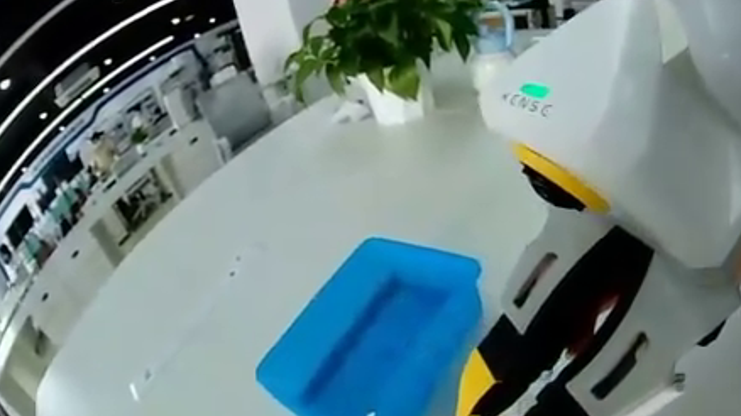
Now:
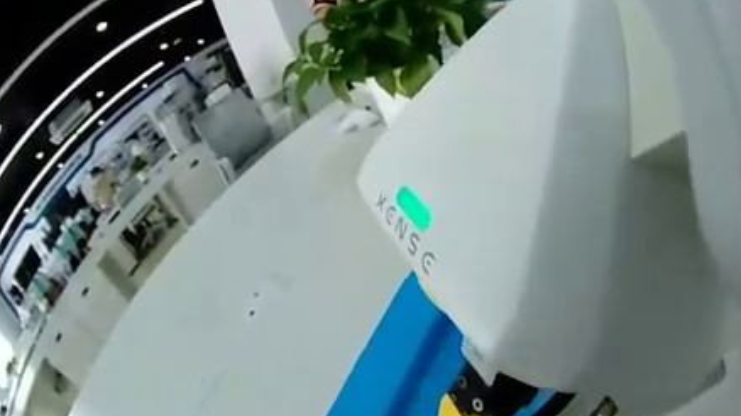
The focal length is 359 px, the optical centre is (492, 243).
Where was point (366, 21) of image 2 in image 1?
[364, 21]
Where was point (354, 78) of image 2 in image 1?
[348, 73]
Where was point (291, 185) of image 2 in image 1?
[282, 166]
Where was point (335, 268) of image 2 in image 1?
[310, 239]
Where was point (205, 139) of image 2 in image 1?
[206, 118]
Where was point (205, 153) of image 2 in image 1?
[205, 131]
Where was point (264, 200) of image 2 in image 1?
[256, 178]
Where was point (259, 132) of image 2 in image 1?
[259, 116]
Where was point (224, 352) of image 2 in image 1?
[203, 306]
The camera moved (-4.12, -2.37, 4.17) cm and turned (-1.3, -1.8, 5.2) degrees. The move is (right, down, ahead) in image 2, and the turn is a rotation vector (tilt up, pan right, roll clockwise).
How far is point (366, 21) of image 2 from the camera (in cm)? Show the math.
In image 1: (364, 21)
Lens distortion: too large to triangulate
Depth by eye ~ 46.4 cm
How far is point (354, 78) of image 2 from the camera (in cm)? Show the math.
In image 1: (348, 73)
Lens distortion: too large to triangulate
Depth by eye ~ 51.4 cm
